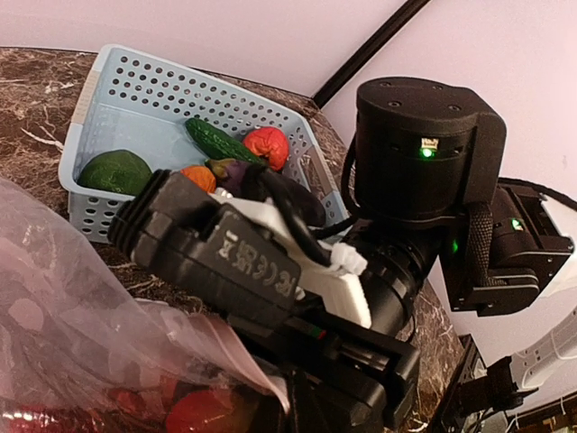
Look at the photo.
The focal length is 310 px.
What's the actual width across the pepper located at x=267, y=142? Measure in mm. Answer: Somewhere near 57mm.
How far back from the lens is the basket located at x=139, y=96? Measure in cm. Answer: Around 33.1cm.
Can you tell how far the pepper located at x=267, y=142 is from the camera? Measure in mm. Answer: 394mm, roughly.
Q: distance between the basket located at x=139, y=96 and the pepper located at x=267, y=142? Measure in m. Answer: Straight line: 0.174m.
